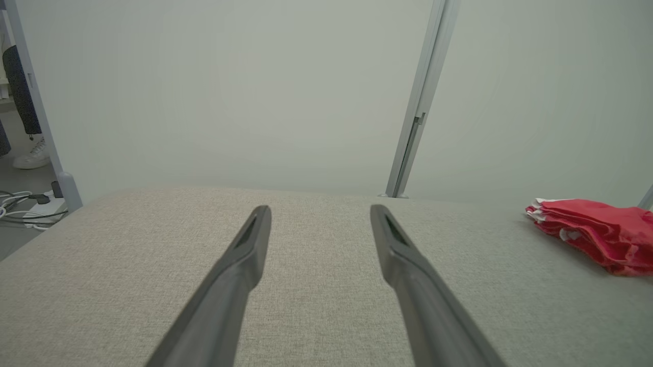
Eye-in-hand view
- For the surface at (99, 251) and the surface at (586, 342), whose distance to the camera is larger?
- the surface at (99, 251)
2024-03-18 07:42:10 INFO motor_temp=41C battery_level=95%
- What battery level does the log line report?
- The log line reports a battery level of 95%.
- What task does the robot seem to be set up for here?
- It seems to be set up for handling or folding cloth on a flat surface.
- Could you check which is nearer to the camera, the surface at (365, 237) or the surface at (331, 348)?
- the surface at (331, 348)
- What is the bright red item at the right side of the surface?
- A bundle of folded red fabric
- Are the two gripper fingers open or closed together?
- The gripper fingers are open, with a gap between them.
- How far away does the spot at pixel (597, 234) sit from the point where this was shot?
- 33.1 cm
